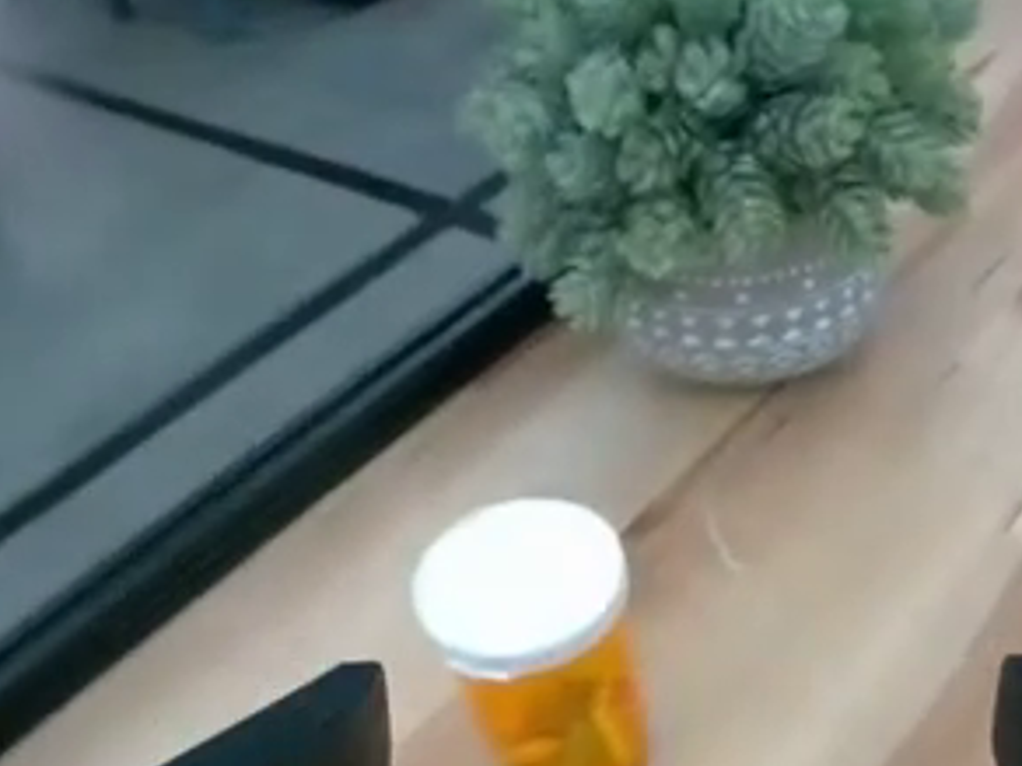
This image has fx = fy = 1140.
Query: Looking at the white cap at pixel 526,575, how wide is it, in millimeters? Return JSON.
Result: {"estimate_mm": 47}
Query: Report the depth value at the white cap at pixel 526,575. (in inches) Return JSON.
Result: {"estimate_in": 9.9}
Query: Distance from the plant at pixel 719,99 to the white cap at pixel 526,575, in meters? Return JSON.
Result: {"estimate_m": 0.145}
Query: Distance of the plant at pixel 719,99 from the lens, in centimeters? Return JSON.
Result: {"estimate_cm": 30.5}
